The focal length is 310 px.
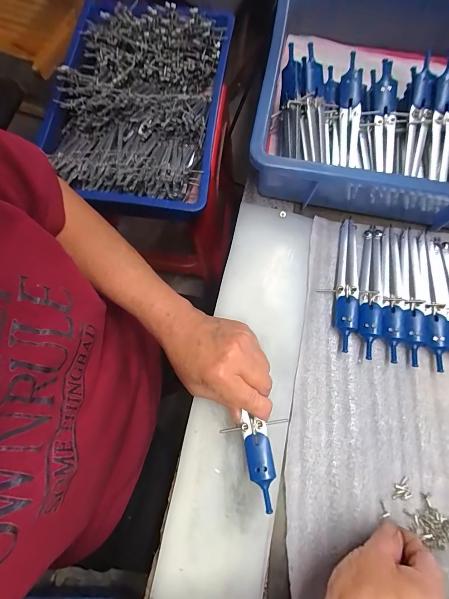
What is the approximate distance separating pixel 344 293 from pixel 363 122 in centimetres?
19.8

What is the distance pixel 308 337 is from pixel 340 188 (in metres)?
0.154

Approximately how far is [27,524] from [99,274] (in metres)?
0.187

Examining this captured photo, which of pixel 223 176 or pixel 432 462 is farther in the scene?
pixel 223 176

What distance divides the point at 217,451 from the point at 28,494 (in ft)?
0.508

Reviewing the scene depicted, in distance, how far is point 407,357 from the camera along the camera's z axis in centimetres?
31.4

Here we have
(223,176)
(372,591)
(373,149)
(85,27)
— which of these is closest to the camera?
(372,591)

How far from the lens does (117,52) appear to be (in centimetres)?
55.9

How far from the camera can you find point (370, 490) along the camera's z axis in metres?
0.291

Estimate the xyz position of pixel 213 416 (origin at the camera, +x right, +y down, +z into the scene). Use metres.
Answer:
(-0.010, 0.110, 0.294)

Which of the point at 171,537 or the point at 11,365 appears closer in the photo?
the point at 11,365

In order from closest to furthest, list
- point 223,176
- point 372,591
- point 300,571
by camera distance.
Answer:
point 372,591 < point 300,571 < point 223,176

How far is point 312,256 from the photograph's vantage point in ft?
1.107

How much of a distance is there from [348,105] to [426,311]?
23.5cm

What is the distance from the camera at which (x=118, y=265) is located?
0.950 ft

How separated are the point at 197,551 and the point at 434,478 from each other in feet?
0.738

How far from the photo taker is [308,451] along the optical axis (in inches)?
11.64

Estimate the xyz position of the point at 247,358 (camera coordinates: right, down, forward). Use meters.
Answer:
(0.019, 0.050, 0.262)

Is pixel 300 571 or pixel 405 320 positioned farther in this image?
pixel 405 320

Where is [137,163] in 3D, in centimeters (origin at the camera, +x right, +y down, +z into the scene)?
(-14.5, -22.6, 50.3)

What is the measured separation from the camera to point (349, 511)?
0.940 ft

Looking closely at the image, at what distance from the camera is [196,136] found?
55.8 cm

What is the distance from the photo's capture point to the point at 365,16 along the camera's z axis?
38.8 centimetres
